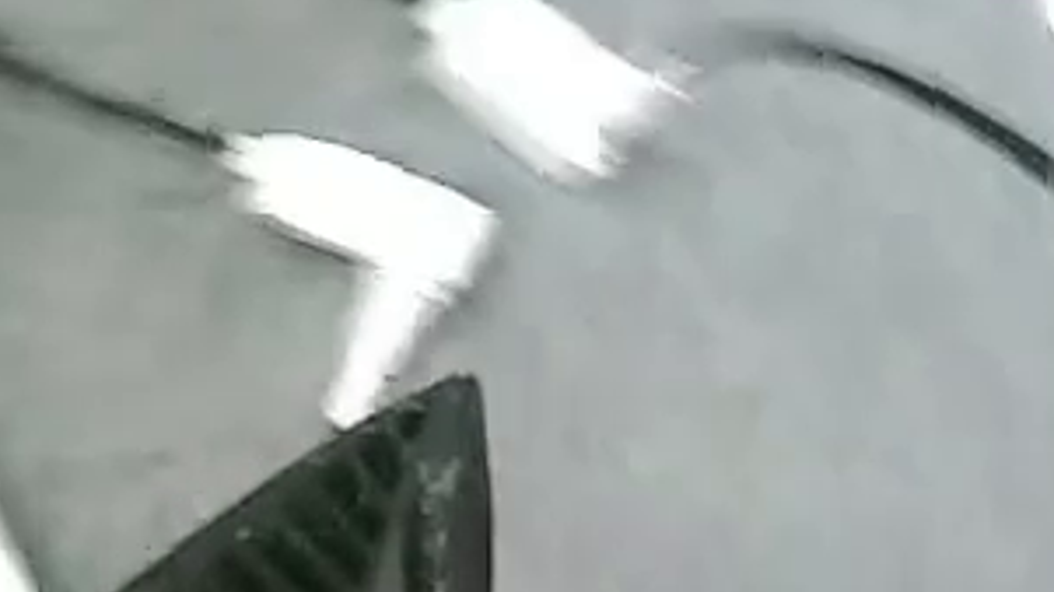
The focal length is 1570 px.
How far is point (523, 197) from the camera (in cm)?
39.6
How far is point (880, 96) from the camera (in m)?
0.46
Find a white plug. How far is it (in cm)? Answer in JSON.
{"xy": [555, 96], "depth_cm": 40.7}
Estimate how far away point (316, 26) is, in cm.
37.9
